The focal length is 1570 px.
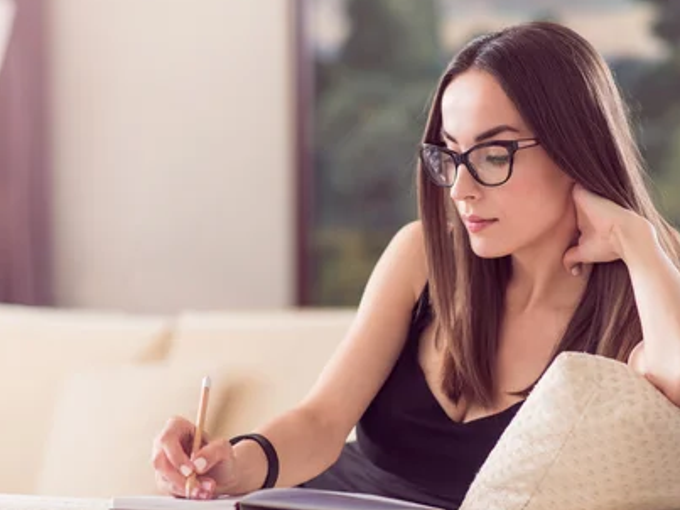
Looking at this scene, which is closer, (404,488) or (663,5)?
(404,488)

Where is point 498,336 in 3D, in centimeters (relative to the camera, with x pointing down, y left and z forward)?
(12, -24, 234)

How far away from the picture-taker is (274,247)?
5.04 metres

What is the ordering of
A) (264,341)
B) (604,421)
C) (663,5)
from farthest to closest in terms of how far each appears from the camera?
(663,5)
(264,341)
(604,421)

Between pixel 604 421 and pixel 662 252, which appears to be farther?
pixel 662 252

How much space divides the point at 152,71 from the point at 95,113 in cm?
25

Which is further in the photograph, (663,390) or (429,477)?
(429,477)

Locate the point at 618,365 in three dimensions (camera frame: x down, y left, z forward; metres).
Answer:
(0.12, -0.31, 1.73)

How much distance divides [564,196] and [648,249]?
21 cm

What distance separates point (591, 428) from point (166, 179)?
360 centimetres

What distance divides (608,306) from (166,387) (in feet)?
4.41

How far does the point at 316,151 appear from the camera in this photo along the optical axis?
16.4 ft

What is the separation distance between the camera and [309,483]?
2.46 metres

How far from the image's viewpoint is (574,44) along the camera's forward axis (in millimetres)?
2215

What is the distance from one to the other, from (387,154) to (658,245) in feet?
9.43

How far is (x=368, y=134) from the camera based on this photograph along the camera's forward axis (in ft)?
16.2

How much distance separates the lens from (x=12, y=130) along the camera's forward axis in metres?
5.09

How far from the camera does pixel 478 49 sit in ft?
7.37

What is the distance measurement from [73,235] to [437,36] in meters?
1.41

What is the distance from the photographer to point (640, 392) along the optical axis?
1.70 m

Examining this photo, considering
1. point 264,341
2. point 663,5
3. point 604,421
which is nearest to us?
point 604,421

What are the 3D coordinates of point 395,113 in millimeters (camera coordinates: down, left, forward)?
(-437, -173, 4890)

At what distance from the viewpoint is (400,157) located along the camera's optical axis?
488 centimetres
